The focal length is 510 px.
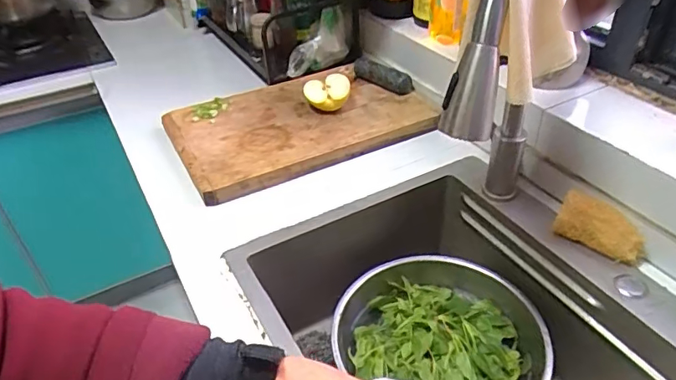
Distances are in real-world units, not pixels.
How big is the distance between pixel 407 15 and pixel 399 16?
0.83 inches

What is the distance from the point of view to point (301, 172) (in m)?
0.844

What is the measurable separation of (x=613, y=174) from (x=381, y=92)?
0.442m

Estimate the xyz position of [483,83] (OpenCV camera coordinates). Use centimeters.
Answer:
(14.4, -10.6, 50.3)

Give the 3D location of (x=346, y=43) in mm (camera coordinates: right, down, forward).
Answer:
(19, -316, 1097)

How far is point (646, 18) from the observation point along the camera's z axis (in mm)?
771

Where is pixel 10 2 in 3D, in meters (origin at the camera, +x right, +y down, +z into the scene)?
(-0.748, -0.427, 1.158)

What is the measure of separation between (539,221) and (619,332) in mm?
178

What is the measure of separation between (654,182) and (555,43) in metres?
0.239

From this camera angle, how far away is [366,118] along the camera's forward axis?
931 mm

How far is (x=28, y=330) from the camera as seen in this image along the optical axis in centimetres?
27.6

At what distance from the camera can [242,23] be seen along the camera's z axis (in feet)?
3.864

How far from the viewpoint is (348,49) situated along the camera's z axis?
3.628 feet

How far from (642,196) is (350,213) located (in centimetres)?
39.8

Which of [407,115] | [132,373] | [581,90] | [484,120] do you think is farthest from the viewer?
[407,115]

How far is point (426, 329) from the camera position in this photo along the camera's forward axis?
714mm

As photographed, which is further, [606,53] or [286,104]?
[286,104]

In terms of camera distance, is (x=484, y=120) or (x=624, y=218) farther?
(x=624, y=218)

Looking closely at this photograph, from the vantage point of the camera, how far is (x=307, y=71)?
3.538 ft

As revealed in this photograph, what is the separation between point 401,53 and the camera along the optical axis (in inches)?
41.52

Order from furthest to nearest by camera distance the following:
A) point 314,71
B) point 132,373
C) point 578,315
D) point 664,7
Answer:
1. point 314,71
2. point 664,7
3. point 578,315
4. point 132,373

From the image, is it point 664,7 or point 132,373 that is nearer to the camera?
point 132,373

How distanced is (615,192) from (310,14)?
729mm
